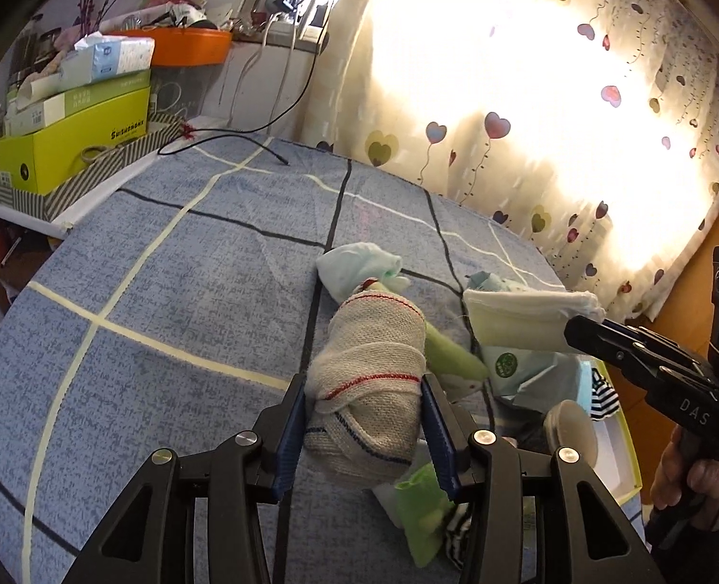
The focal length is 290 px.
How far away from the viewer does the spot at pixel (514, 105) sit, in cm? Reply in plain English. Estimated at 50 cm.
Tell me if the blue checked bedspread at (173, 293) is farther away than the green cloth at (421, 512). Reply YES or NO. YES
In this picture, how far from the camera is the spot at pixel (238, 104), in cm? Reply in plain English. The spot at pixel (238, 104) sits about 54 cm away.
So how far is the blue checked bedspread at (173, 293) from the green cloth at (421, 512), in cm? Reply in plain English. Somewhere around 22 cm.
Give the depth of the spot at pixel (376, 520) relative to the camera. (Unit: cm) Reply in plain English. It's roughly 14 cm from the lens.
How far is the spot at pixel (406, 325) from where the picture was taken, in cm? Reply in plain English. 12 cm.
